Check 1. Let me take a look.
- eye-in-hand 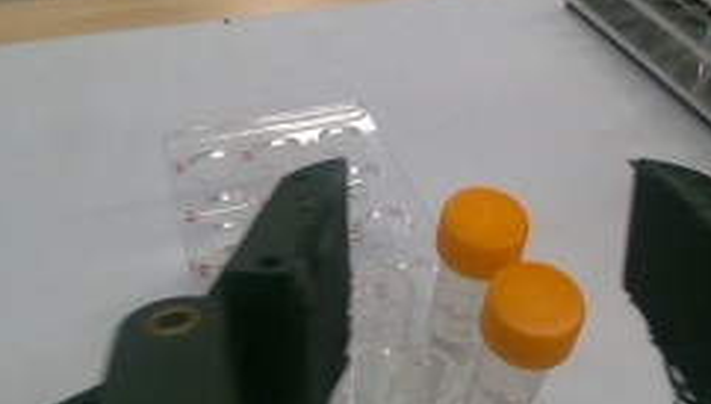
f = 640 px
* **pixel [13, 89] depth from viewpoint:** 38 centimetres
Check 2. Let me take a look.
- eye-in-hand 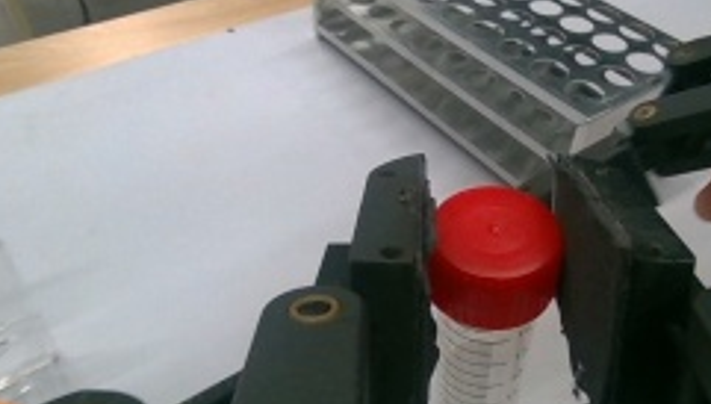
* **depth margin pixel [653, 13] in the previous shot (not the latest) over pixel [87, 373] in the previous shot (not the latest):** 13 centimetres
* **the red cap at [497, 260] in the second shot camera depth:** 10 centimetres
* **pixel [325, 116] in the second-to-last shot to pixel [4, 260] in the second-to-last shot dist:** 16 centimetres
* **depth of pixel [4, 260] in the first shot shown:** 29 centimetres
